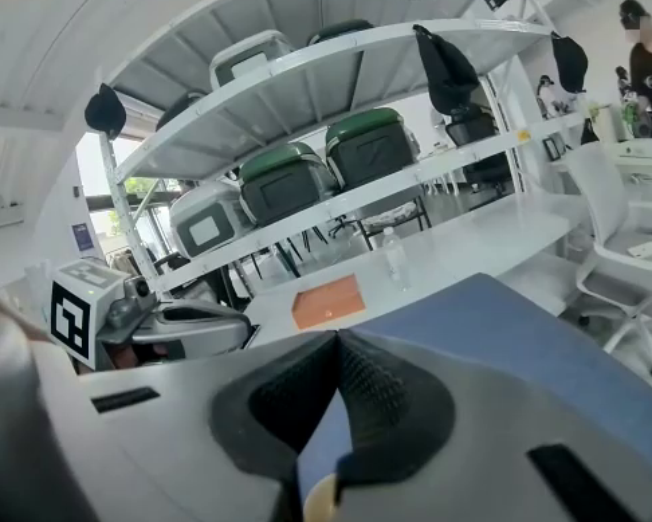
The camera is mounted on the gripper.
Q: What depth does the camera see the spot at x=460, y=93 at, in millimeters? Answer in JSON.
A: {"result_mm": 346}
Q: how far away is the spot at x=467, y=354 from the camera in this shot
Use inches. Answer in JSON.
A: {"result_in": 14.0}
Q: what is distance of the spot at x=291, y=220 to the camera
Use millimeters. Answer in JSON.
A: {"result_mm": 531}
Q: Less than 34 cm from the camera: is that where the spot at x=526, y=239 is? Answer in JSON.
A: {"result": false}
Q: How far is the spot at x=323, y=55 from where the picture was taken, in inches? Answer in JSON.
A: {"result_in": 14.8}
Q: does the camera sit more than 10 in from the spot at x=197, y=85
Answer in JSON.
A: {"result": true}
